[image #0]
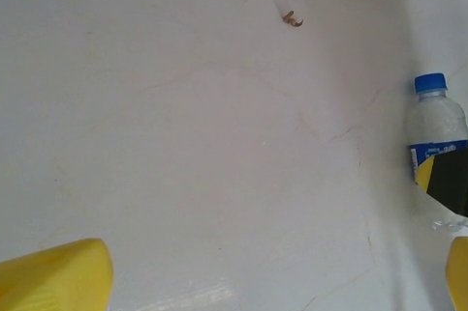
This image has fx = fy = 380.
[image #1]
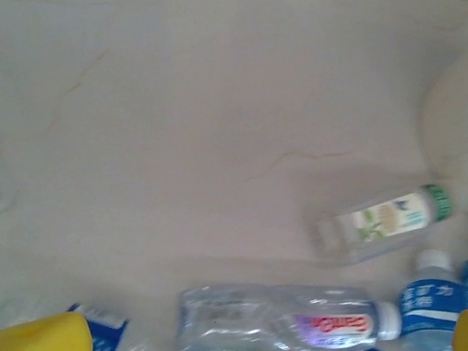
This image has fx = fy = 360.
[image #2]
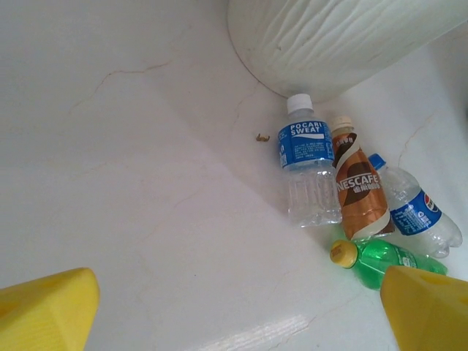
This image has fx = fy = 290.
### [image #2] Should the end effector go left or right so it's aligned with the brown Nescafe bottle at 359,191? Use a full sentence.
Measured against the claw, the brown Nescafe bottle at 359,191 lies right.

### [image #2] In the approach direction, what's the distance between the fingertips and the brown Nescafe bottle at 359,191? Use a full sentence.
Projected onto the approach axis, the distance from the fingertips to the brown Nescafe bottle at 359,191 comes to 23.3 centimetres.

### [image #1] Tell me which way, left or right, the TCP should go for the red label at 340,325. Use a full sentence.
With respect to the fingers, the red label at 340,325 is located on the right.

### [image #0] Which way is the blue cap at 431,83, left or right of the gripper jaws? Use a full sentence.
Relative to the end effector, the blue cap at 431,83 falls on the right.

